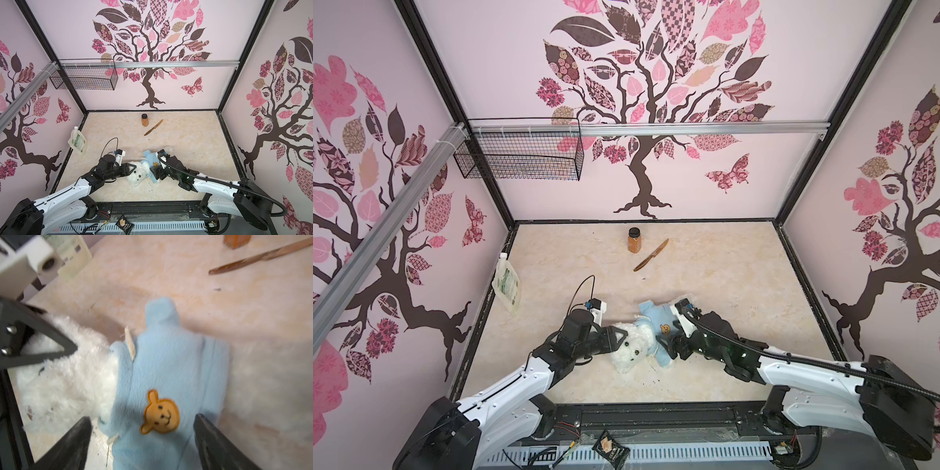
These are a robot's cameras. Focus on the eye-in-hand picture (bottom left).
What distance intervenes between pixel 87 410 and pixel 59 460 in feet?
0.234

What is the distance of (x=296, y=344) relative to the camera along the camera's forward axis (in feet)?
0.651

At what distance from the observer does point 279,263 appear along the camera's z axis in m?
0.266

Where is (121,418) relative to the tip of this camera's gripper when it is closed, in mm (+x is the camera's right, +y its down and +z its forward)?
(-19, 8, 19)

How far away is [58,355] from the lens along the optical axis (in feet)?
0.445

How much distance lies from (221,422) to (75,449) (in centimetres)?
16.1

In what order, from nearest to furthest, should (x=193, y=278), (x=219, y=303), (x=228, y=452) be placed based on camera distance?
(x=228, y=452)
(x=219, y=303)
(x=193, y=278)

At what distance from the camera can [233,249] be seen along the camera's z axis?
0.308m

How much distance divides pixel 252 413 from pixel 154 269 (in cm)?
33.7

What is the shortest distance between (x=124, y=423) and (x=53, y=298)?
1.532ft

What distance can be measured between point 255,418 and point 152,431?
0.423 ft

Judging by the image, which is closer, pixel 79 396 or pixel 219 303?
pixel 79 396

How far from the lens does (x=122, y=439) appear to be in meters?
0.115

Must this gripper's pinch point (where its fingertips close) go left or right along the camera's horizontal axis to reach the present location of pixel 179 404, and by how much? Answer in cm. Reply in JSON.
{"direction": "right", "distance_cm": 3.2}

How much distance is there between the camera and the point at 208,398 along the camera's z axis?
0.128 m

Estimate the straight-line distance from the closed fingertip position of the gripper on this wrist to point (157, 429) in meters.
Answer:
0.030

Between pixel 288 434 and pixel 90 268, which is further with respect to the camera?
pixel 90 268

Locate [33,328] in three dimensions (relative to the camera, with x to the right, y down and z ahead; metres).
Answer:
(-0.126, -0.023, 0.121)

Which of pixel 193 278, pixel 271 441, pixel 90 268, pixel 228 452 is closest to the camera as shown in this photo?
pixel 228 452

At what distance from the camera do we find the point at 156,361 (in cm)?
12.2

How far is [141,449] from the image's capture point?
4.50 inches

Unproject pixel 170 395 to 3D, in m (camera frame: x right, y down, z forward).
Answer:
(0.011, 0.035, 0.122)

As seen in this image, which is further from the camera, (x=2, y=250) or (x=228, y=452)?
(x=2, y=250)

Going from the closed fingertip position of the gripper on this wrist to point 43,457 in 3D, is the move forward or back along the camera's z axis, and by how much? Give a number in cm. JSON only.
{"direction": "back", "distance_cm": 3.8}

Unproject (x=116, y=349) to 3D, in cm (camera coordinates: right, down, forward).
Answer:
(-4.0, -0.3, 12.5)

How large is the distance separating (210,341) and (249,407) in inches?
3.85

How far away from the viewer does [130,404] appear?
117 mm
